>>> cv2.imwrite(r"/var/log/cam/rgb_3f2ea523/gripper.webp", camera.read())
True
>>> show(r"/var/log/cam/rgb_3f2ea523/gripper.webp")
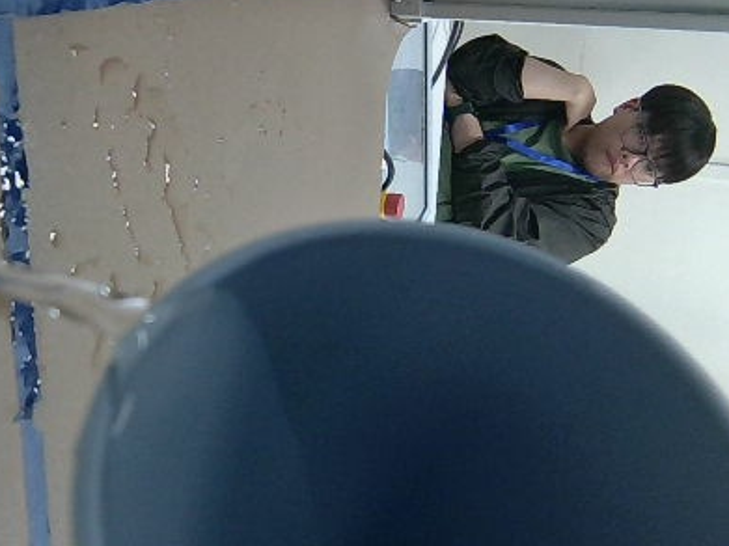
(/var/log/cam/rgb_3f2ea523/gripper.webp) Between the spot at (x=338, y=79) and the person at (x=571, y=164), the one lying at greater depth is the person at (x=571, y=164).
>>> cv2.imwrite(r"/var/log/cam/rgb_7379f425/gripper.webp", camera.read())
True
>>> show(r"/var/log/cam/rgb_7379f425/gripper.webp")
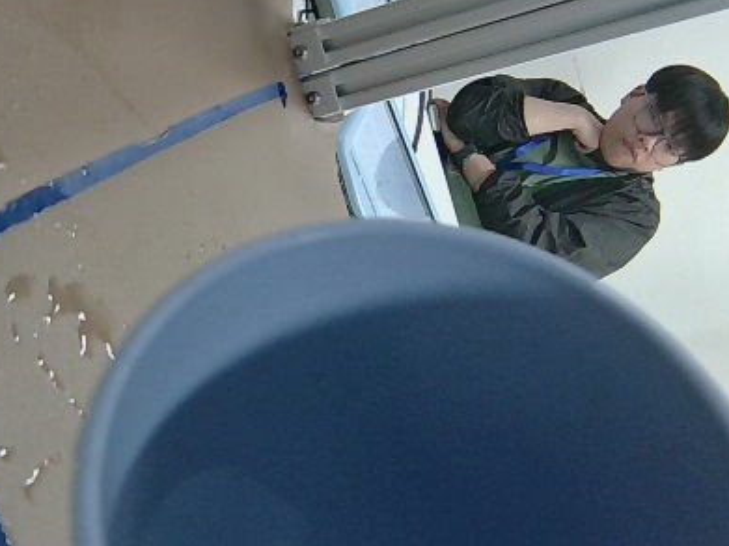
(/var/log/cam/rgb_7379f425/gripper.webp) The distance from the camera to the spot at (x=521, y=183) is one hundred seventy-nine centimetres.
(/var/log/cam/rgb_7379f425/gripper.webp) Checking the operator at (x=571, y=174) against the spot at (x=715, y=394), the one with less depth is the spot at (x=715, y=394).
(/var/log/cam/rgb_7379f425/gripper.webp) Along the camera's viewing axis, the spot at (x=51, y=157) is thirty-four centimetres out.
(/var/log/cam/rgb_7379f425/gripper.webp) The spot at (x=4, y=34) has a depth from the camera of thirty-three centimetres.
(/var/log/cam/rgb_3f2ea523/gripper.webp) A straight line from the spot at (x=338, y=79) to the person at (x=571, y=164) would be one hundred forty-four centimetres long.
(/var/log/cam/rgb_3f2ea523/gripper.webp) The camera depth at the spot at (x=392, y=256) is sixteen centimetres.
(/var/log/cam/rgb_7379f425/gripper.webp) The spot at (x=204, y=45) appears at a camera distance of forty-eight centimetres.
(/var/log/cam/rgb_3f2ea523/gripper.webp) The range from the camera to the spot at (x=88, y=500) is fourteen centimetres.
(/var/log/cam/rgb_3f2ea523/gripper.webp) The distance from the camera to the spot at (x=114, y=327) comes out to twenty-nine centimetres.
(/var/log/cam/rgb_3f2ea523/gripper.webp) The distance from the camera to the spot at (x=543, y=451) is sixteen centimetres.
